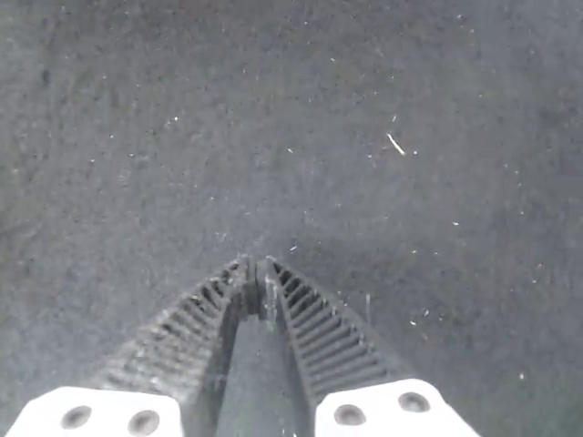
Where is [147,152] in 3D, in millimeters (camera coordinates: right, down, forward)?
(-48, -21, 143)

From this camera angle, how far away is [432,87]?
0.463ft

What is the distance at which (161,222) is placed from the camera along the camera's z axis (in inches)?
5.53

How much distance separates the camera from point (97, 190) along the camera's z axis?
14.3 centimetres

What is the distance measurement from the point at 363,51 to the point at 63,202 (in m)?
0.115

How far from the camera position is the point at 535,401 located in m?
0.131

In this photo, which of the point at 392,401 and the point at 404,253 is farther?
the point at 404,253

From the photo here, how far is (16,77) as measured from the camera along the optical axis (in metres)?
0.147

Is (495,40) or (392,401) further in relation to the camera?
(495,40)

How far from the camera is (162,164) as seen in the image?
14.3 cm

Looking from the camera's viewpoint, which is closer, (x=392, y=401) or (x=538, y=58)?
(x=392, y=401)

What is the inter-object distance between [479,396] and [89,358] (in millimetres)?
126

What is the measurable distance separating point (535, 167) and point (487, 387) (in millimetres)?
73

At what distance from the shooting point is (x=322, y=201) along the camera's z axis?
0.456 feet

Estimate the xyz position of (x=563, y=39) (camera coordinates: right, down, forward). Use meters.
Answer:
(0.095, -0.059, 0.141)

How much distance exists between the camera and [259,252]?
0.138 meters

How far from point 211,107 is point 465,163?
0.288 feet

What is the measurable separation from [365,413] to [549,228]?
9.8 cm

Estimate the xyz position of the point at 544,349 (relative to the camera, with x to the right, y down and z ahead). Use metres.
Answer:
(0.082, 0.043, 0.132)

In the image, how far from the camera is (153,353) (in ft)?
0.291

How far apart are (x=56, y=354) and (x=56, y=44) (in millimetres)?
108
